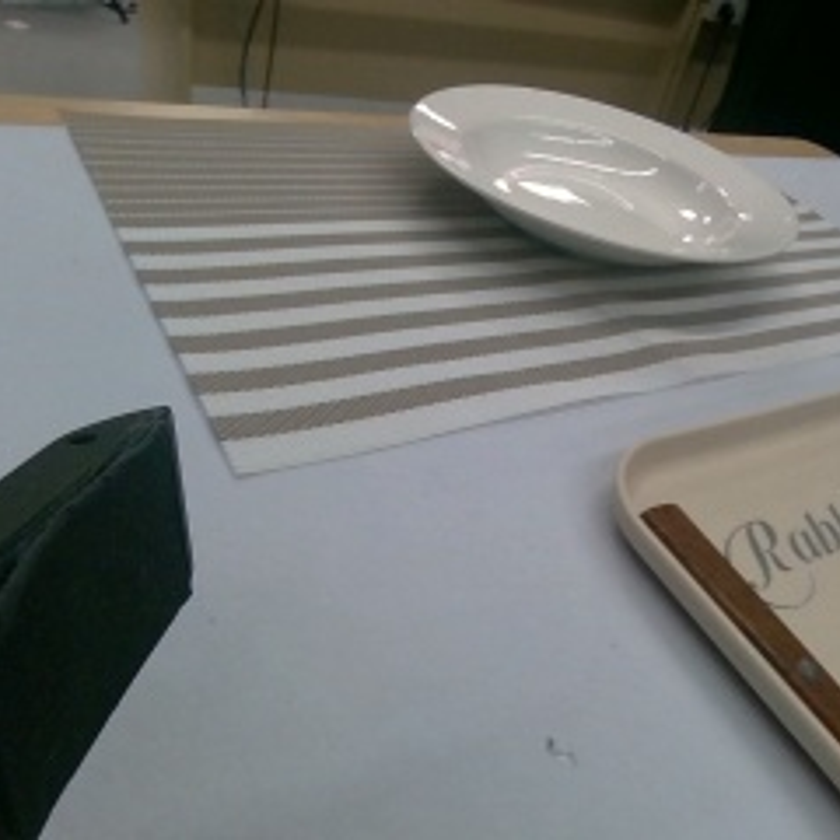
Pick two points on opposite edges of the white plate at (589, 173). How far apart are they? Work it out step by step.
Physical size ≈ 20.2 cm
Edge pixels: (409, 117), (788, 244)
Size in pixels = √((788 − 409)² + (244 − 117)²) = 400 px
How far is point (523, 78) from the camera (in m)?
1.784
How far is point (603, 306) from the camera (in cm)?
35.0
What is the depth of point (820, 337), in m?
0.382
